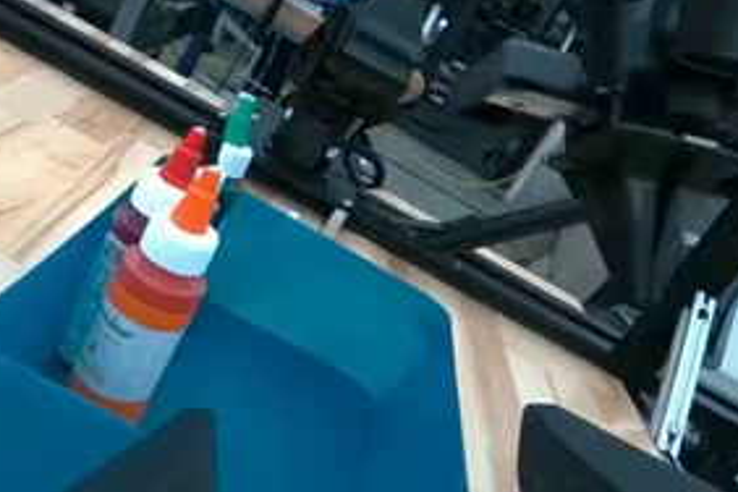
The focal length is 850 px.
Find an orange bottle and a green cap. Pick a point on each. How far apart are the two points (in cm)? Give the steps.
Orange bottle: pixel (155, 291), depth ≈ 32.1 cm
Green cap: pixel (244, 113), depth ≈ 43.8 cm
Difference across the image ≈ 9.7 cm
Depth difference = 43.8 - 32.1 = 11.7 cm
Total distance = √(difference across the image² + depth difference²) = √(9.7² + 11.7²) = 15.2 cm
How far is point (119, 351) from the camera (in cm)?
33.4
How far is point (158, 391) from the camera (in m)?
0.407
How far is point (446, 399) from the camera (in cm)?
40.4
